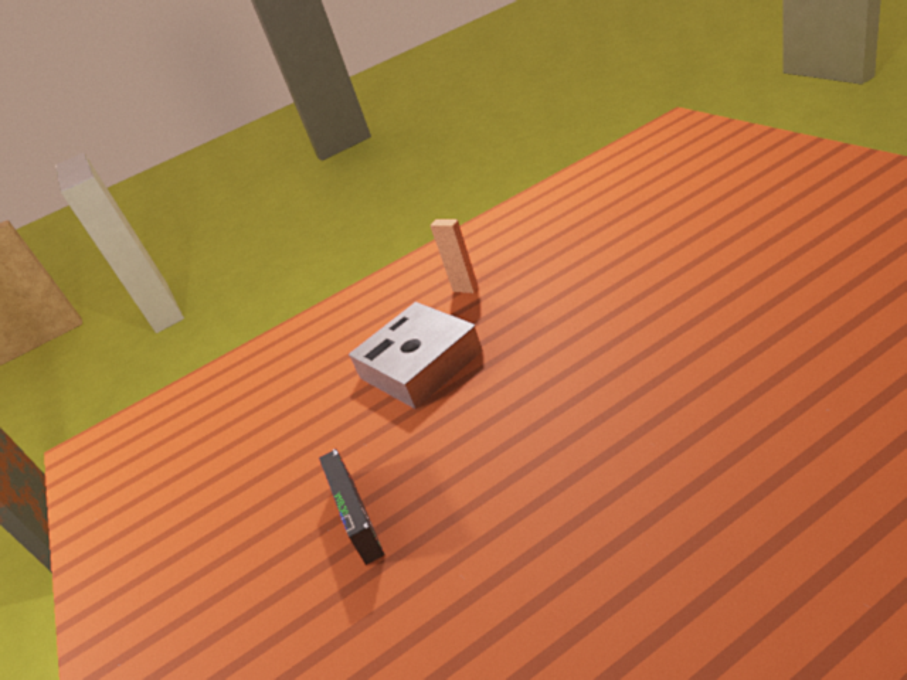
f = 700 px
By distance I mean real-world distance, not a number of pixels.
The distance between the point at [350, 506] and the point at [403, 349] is 23.8 centimeters.
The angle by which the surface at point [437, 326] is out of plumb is 90 degrees.
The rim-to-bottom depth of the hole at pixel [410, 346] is 1.3 centimeters.
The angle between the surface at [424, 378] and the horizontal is 89 degrees.
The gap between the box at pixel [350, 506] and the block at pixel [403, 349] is 10.6 centimeters.
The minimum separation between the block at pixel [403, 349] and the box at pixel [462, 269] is 7.5 centimeters.
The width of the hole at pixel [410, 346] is 2.7 centimeters.
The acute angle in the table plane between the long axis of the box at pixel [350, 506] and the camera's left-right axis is 66 degrees.
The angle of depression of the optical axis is 36 degrees.
